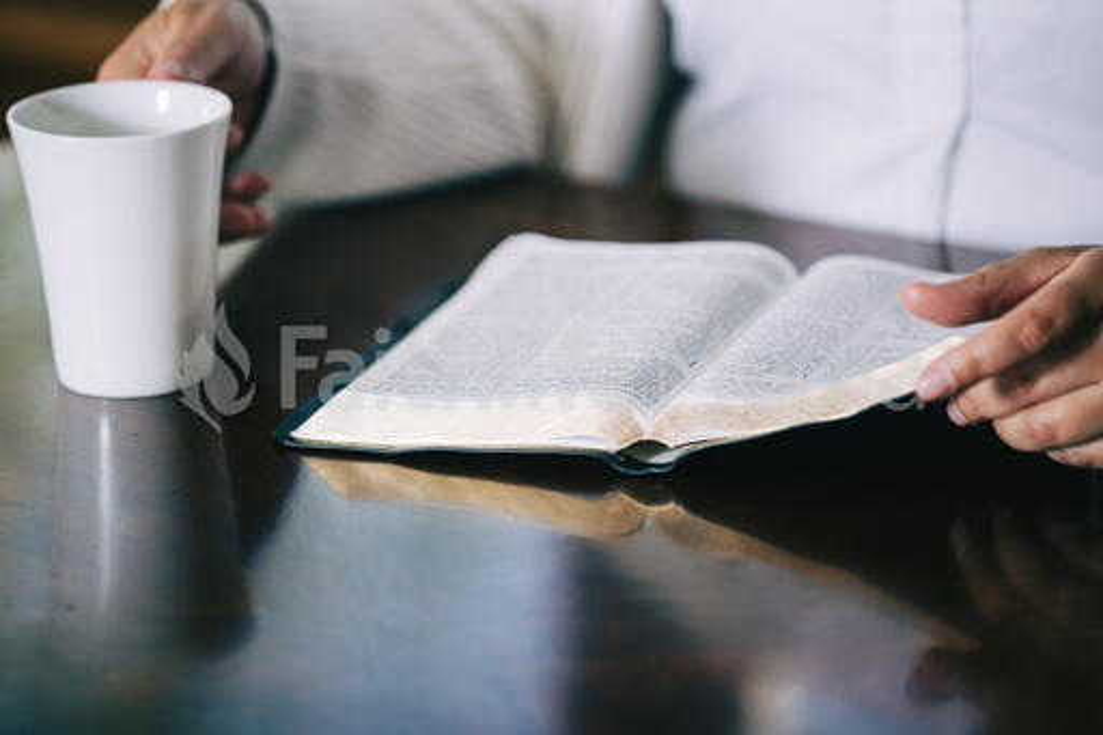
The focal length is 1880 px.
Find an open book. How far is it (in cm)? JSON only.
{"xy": [634, 356], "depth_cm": 71.6}
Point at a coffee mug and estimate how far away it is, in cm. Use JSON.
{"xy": [126, 227], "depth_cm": 69.1}
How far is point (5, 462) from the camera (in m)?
0.69
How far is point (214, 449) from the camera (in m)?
0.70
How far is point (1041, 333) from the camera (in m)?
0.66
